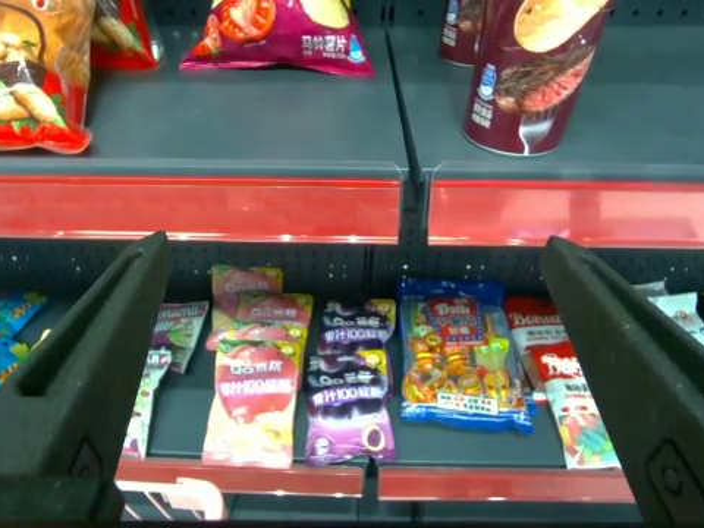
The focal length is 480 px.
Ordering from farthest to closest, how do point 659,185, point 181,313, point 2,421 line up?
point 181,313 → point 659,185 → point 2,421

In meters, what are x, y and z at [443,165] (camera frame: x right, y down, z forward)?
(0.057, -0.062, 0.313)

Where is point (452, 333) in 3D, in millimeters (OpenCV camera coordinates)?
(135, 97, 676)

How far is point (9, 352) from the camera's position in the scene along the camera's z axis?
665 mm

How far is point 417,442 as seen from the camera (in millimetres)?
598

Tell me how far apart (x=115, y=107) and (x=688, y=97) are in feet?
1.486

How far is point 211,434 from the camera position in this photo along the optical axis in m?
0.587

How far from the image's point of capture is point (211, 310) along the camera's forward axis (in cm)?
73.1

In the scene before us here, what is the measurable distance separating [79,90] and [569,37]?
0.323m

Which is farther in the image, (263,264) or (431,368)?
(263,264)

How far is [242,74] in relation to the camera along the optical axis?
425 mm

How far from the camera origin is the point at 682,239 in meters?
0.316

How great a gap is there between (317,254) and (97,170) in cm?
44.8

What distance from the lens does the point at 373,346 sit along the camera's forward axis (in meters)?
0.681

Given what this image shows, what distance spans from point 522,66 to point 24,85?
1.033ft

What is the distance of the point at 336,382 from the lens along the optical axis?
2.098 ft

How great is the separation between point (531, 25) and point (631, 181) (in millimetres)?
111

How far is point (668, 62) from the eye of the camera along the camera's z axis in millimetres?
468

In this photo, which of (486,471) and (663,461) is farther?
(486,471)

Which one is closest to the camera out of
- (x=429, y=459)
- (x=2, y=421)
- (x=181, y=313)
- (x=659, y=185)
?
(x=2, y=421)

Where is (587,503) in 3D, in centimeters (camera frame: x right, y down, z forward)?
(29.8, 30.6, 63.4)

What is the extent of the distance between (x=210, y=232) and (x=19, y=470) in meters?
0.252

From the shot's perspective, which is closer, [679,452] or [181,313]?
[679,452]
